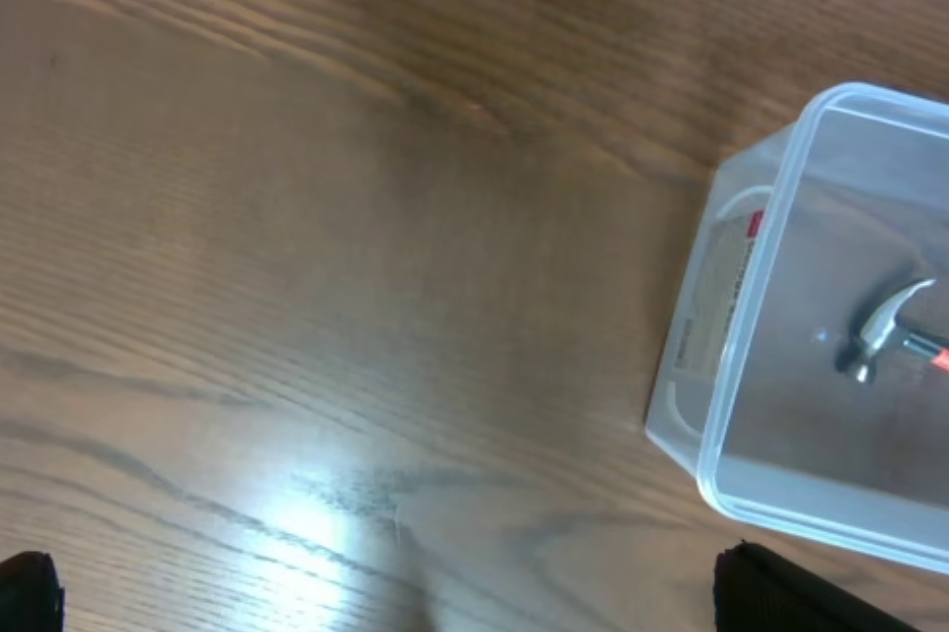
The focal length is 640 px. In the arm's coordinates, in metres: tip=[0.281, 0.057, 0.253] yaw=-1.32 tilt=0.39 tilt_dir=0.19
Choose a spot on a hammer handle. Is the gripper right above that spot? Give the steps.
Hammer handle: pixel (948, 359)
Going straight down, the gripper lands at: (393, 381)
Offset right in the image ≈ 0.314 m
Offset up in the image ≈ 0.017 m
Image right, in the arm's axes = (cos(yaw), sin(yaw)) = (cos(-1.32), sin(-1.32)) = (0.248, -0.969)
Image up, in the arm's axes = (-sin(yaw), cos(yaw)) = (0.969, 0.248)
Move = offset right × image right + offset up × image up = 0.314 × (0.248, -0.969) + 0.017 × (0.969, 0.248) = (0.094, -0.300) m
Target = tip + move = (0.281, 0.057) + (0.094, -0.300) = (0.375, -0.243) m
Distance to move = √(0.094² + (-0.300)²) = 0.314 m
Lined up (within 0.02 m)? 0.314 ≥ 0.02, so no
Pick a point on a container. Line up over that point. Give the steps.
Container: pixel (879, 201)
Going straight down, the gripper lands at: (393, 381)
Offset right in the image ≈ 0.269 m
Offset up in the image ≈ 0.104 m
Image right, in the arm's axes = (cos(yaw), sin(yaw)) = (cos(-1.32), sin(-1.32)) = (0.248, -0.969)
Image up, in the arm's axes = (-sin(yaw), cos(yaw)) = (0.969, 0.248)
Move = offset right × image right + offset up × image up = 0.269 × (0.248, -0.969) + 0.104 × (0.969, 0.248) = (0.167, -0.235) m
Target = tip + move = (0.281, 0.057) + (0.167, -0.235) = (0.448, -0.178) m
Distance to move = √(0.167² + (-0.235)²) = 0.288 m
Lined up before moving (within 0.02 m)? 0.288 ≥ 0.02, so no
